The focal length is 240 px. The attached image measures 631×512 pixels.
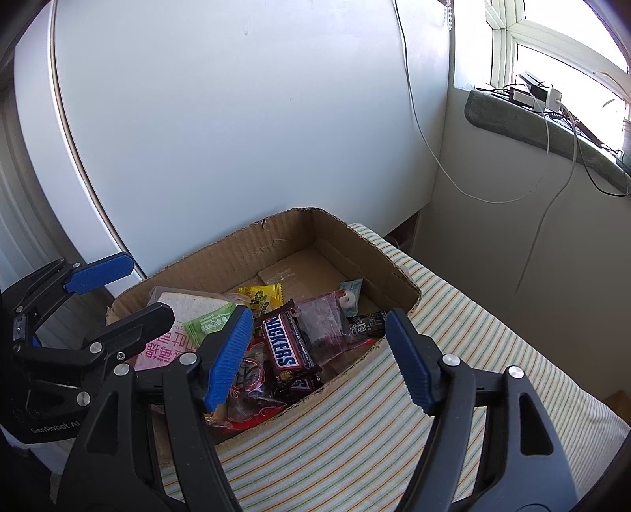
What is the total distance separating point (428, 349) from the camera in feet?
0.258

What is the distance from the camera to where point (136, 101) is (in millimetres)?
122

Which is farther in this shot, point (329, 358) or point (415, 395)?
point (329, 358)

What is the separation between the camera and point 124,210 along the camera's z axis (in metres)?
0.160

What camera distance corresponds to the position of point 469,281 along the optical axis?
1.856 ft

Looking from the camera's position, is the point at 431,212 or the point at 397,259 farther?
the point at 431,212

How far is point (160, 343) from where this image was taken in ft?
0.481

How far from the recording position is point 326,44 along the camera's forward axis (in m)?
0.194

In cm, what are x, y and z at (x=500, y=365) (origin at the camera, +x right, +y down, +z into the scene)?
(17.9, 11.4, 16.6)

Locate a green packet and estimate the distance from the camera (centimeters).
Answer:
[209,323], 16.7 centimeters

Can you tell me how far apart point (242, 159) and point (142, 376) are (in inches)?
8.08

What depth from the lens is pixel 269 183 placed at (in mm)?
255

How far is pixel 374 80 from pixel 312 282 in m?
0.276

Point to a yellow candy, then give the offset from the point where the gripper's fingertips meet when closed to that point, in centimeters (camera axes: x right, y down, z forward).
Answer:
[262,295], offset (-5.6, 1.1, 11.0)

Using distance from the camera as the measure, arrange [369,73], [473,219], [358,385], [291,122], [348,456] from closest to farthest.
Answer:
[348,456] < [358,385] < [291,122] < [369,73] < [473,219]

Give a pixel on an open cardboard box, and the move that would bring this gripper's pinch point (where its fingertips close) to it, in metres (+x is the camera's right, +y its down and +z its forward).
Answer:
(276, 236), offset (-0.046, -0.050, 0.139)

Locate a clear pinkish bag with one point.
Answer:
(322, 323)

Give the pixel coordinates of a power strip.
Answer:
(532,97)

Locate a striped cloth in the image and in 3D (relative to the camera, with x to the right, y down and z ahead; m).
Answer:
(394, 433), at (0.062, 0.147, 0.144)

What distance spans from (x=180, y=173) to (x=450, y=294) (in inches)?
11.71

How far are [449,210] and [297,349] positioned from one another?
54.1 centimetres

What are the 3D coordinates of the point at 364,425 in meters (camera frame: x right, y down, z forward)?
(0.038, 0.141, 0.153)

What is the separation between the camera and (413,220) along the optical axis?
645 mm
